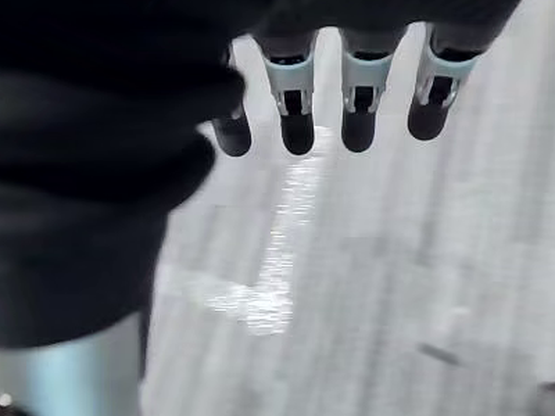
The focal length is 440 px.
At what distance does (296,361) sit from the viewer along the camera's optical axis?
64.2 centimetres

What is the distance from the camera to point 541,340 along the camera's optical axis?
0.515 metres

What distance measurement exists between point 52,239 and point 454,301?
21.67 inches

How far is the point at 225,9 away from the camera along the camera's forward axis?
0.221ft

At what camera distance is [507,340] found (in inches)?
20.66

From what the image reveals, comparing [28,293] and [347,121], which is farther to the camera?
[347,121]

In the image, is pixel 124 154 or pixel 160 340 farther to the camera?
pixel 160 340

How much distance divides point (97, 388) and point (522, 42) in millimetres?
692

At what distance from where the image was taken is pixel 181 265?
79.3 cm

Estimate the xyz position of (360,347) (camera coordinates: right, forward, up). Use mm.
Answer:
(113, 599, -190)

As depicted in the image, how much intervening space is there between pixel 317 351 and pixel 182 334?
25.5cm

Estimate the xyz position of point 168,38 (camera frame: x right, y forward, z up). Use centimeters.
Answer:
(-1.6, 6.4, 2.5)

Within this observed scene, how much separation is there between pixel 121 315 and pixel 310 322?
548 mm

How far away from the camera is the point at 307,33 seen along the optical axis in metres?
0.118

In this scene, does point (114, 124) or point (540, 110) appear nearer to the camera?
point (114, 124)

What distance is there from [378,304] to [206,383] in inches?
12.34

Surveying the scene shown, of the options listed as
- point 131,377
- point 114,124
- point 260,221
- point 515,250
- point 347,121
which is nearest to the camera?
point 114,124

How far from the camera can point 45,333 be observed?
10.9 cm

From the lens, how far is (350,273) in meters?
0.629

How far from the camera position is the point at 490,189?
21.85 inches

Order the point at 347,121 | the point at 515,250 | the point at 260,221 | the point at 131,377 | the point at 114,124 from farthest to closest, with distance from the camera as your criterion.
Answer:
1. the point at 260,221
2. the point at 515,250
3. the point at 347,121
4. the point at 131,377
5. the point at 114,124

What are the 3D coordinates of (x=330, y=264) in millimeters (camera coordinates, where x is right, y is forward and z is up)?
(79, 648, -83)

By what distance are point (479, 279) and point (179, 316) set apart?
48.8 centimetres
